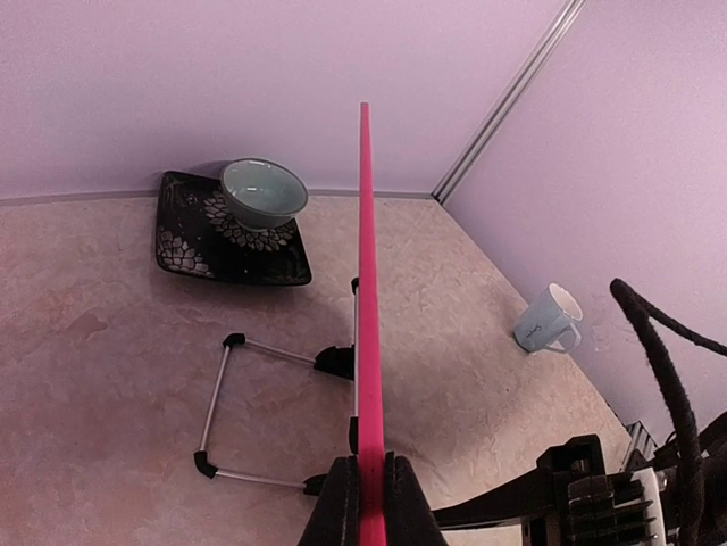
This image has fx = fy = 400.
depth at the pale green bowl seen at (264, 191) = 54 centimeters
lens-to-black patterned plate seen at (187, 243) distance = 45 centimeters
the mug seen at (548, 320) camera depth = 62 centimeters
the point at (403, 390) camera depth = 47 centimeters
the point at (329, 157) depth = 69 centimeters
range to the point at (61, 206) = 39 centimeters
